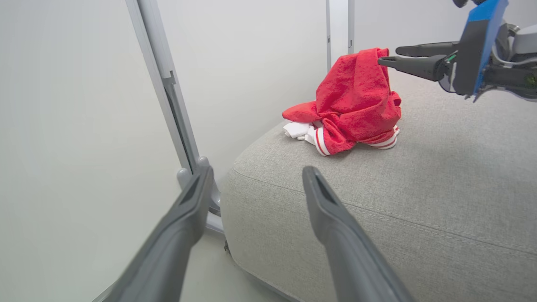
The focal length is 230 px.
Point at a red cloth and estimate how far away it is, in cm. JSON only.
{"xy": [354, 107], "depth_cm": 35.7}
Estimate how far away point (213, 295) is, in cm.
57.6
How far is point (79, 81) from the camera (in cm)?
43.8
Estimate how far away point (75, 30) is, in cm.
41.9
